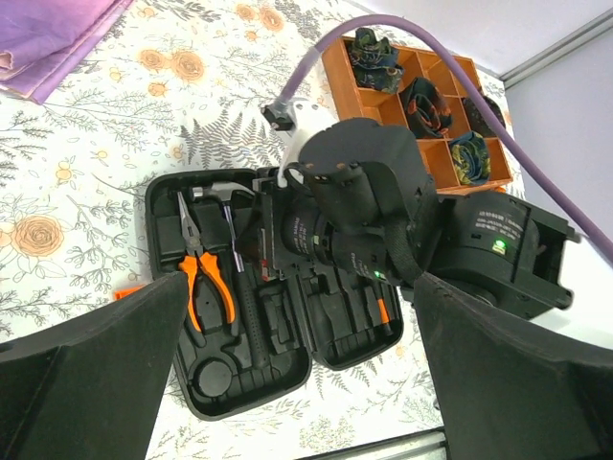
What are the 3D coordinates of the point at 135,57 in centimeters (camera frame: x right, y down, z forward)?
(-20.2, -20.8, 42.9)

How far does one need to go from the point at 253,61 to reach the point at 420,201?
38.9 centimetres

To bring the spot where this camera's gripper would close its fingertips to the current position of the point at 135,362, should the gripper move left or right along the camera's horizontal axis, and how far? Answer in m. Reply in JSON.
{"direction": "left", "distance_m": 0.045}

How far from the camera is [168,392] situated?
1.195 ft

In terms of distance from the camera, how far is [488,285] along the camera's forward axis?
0.207 meters

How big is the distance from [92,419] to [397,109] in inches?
23.20

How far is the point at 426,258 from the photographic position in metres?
0.237

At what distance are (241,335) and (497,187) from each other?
575 mm

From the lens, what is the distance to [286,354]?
0.427 metres

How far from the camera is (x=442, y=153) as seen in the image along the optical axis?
2.045ft

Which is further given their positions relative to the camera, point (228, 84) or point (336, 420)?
point (228, 84)

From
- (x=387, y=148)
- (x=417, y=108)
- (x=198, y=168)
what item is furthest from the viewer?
(x=417, y=108)

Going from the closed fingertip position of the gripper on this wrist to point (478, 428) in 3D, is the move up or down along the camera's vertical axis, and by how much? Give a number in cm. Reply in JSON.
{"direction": "down", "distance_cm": 3.1}

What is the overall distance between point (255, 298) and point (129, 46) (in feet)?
1.071

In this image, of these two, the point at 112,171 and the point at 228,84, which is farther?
the point at 228,84

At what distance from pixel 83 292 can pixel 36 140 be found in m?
0.156

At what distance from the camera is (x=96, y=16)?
0.402 metres

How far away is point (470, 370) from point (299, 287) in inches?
13.38

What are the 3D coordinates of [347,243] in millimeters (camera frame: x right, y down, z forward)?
(28, 6, 271)

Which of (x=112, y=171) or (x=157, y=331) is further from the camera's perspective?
(x=112, y=171)

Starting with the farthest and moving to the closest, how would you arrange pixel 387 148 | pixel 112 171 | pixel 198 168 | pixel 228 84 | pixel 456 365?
pixel 228 84 → pixel 198 168 → pixel 112 171 → pixel 387 148 → pixel 456 365

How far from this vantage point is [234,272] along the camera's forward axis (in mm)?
411

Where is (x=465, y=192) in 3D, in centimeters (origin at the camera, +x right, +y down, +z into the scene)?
(27.0, -7.4, 63.6)

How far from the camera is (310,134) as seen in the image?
0.288 meters

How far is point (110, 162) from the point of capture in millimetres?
387

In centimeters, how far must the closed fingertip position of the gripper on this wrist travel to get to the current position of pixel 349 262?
13.0

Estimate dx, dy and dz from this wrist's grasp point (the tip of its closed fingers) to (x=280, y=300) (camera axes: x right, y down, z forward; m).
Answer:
(-0.029, 0.055, 0.276)
